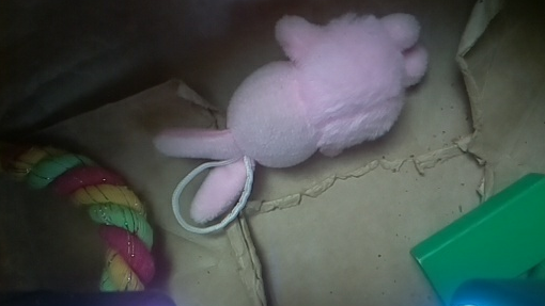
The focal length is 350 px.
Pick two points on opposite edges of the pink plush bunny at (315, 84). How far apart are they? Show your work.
Physical span ≈ 10.2 cm
Edge pixels: (174, 156), (419, 32)
Apparent span = √((419 - 174)² + (156 - 32)²) = 275 px
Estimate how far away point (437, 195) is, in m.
0.150
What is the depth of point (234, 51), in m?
0.147
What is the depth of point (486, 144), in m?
0.147
